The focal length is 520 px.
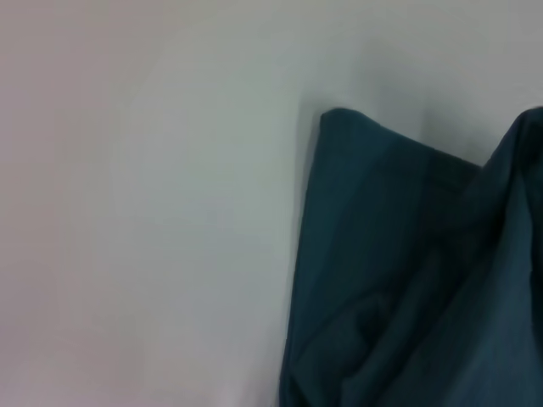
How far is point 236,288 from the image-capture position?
0.214 meters

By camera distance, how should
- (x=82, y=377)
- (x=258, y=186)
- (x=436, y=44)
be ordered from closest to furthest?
(x=82, y=377), (x=258, y=186), (x=436, y=44)

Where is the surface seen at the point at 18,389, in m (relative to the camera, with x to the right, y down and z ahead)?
(-0.081, 0.060, 0.170)

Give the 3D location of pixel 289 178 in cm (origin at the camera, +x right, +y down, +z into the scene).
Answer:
(1.1, -1.3, 23.9)

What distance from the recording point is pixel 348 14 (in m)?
0.281

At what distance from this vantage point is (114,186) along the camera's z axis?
0.199 meters

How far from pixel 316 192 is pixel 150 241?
3.18 inches

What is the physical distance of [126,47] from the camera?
0.215 m

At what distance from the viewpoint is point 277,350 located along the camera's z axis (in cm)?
21.6

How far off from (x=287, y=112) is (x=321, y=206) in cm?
4.8

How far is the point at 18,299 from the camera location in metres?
0.176

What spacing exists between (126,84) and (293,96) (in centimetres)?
8.0

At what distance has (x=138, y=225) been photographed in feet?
0.658

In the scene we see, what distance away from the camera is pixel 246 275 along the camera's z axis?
0.217 metres

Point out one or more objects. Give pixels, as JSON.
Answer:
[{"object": "shirt", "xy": [407, 280]}]

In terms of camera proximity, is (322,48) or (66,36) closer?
(66,36)

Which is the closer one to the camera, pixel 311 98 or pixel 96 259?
pixel 96 259

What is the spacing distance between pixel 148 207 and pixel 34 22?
8.3 cm
